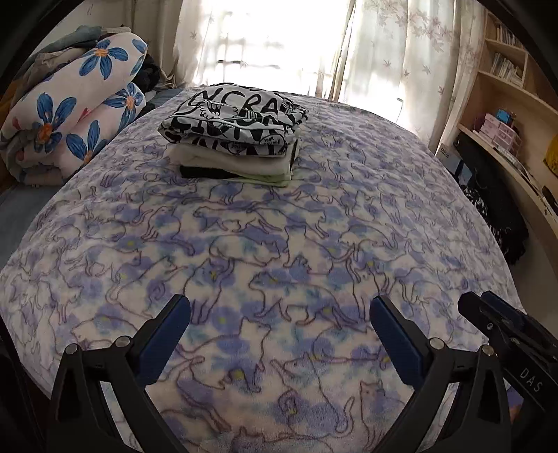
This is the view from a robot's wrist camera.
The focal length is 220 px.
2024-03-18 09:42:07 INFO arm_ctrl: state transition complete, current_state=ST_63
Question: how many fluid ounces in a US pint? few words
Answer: 16 US fluid ounces

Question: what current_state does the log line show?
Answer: The log line shows the current state as ST_63.

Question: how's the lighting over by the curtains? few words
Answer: Very bright, backlit by daylight

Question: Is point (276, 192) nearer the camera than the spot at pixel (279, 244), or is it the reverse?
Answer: the spot at pixel (279, 244)

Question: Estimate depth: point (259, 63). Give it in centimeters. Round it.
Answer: around 101 centimetres

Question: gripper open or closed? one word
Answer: Open

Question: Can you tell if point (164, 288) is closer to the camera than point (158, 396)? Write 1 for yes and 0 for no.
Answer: 0

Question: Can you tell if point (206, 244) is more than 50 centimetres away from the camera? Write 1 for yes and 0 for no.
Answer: 0

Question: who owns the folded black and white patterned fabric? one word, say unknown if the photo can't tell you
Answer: Unknown

